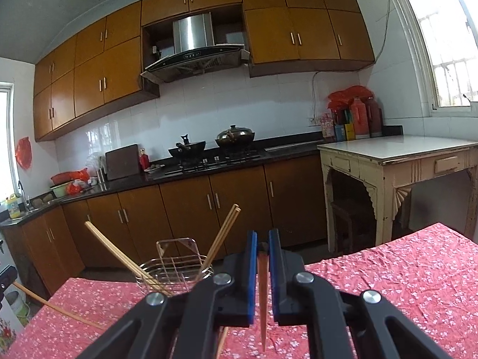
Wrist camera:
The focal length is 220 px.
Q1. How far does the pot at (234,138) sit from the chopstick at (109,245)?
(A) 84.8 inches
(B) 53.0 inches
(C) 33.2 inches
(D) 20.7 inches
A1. B

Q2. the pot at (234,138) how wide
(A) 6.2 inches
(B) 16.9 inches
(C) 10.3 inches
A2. A

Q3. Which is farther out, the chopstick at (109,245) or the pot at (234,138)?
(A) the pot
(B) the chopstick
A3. A

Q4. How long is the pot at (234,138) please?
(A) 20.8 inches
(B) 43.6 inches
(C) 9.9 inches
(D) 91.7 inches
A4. C

